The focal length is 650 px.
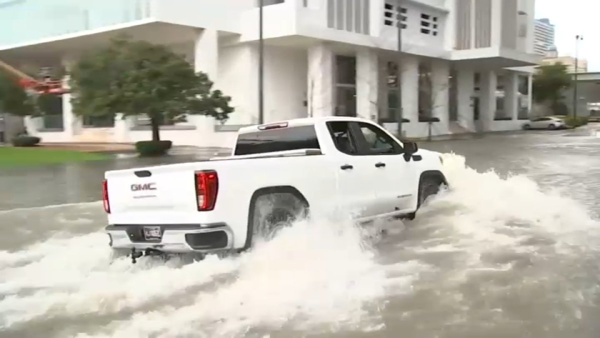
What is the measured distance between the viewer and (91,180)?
1822 centimetres

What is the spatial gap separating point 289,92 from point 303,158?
3560 cm

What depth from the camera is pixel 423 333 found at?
5.07 m

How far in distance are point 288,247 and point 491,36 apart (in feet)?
174

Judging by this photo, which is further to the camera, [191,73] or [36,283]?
[191,73]

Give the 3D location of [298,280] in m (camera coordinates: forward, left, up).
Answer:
(6.44, 0.01, -1.11)

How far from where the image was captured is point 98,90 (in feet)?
88.6

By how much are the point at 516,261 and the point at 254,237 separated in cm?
301

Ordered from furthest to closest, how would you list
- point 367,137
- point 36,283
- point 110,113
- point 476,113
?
point 476,113
point 110,113
point 367,137
point 36,283

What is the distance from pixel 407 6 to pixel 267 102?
45.0ft

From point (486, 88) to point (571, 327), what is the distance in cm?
5699

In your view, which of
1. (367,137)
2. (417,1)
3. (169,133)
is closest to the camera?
(367,137)

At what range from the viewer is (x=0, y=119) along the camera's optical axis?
4891 cm

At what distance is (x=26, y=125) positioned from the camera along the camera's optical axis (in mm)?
51562

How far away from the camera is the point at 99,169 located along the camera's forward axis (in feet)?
70.4

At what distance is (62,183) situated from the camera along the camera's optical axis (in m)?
17.5

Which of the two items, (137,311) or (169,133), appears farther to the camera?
(169,133)

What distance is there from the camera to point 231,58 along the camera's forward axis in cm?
3944

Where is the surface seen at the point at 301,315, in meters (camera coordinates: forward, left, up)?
(5.49, -0.01, -1.24)

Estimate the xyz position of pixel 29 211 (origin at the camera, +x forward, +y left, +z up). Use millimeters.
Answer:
(12461, 5228, -821)

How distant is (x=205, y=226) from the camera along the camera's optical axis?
20.7 ft

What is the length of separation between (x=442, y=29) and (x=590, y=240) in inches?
1795

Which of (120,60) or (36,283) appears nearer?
(36,283)
